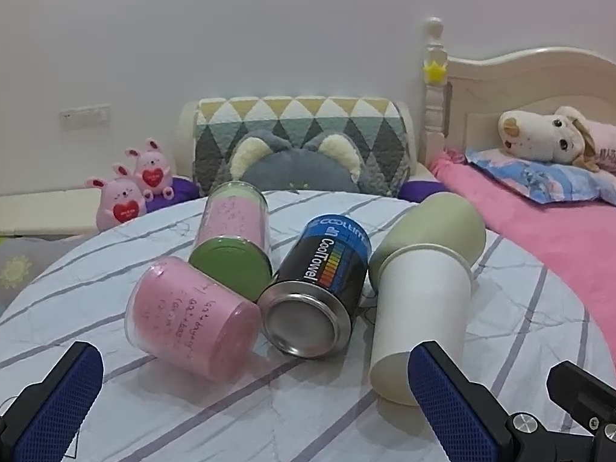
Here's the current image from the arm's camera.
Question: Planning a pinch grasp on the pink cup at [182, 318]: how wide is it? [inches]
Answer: Approximately 2.3 in.

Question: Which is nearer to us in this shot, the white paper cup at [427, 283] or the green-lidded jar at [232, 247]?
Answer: The white paper cup.

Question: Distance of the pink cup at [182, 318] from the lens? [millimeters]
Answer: Approximately 214 mm.

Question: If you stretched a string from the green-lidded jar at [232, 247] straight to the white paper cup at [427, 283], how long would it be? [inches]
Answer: Approximately 5.6 in.

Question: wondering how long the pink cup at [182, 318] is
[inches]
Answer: Approximately 3.3 in.

